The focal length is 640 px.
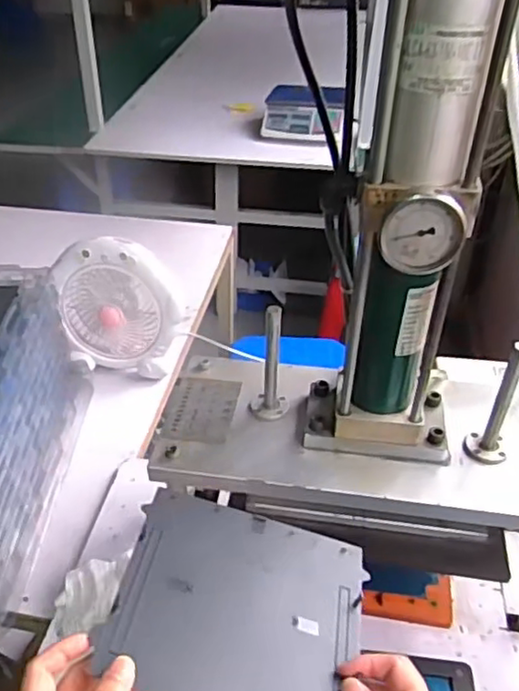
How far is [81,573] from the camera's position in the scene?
30.64 inches

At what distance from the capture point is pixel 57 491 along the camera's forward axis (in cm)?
94.1

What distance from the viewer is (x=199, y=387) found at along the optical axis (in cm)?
79.8

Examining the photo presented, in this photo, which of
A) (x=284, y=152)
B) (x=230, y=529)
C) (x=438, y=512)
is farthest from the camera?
(x=284, y=152)

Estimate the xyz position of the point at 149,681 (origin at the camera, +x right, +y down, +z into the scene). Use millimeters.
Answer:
(-75, 227, 399)

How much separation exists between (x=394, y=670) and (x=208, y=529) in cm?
17.9

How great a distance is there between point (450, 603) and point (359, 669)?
0.408 meters

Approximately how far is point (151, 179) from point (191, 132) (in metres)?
0.194

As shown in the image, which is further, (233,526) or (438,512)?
(438,512)

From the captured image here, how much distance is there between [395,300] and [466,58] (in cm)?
20.6

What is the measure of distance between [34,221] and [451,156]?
1343 mm

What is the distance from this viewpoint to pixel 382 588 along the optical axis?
0.775m

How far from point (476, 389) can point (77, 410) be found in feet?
2.086

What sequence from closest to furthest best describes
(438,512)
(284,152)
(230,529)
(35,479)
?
1. (230,529)
2. (438,512)
3. (35,479)
4. (284,152)

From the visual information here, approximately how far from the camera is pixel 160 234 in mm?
1628

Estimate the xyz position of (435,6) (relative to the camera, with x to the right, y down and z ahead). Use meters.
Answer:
(0.120, -0.231, 0.486)

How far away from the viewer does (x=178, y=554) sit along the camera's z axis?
0.483m

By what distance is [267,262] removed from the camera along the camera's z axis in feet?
8.842

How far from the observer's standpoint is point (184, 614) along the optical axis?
445 mm

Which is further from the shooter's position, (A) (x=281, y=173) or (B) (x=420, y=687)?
(A) (x=281, y=173)

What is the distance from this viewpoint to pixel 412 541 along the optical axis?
2.393 ft

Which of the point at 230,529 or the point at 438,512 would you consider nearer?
the point at 230,529

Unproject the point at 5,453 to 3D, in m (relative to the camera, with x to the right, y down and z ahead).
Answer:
(-0.340, 0.147, 0.815)
